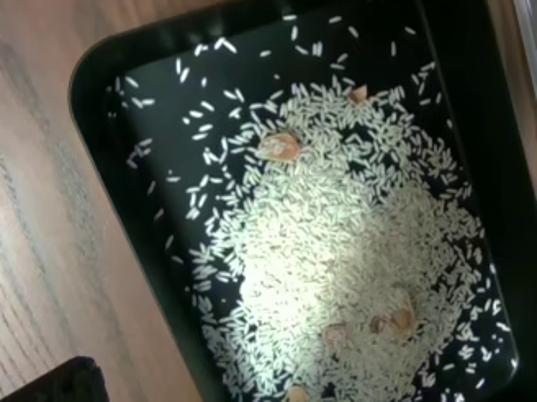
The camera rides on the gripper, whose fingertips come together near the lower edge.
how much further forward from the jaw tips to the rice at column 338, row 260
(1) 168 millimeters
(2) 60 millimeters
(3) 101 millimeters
1
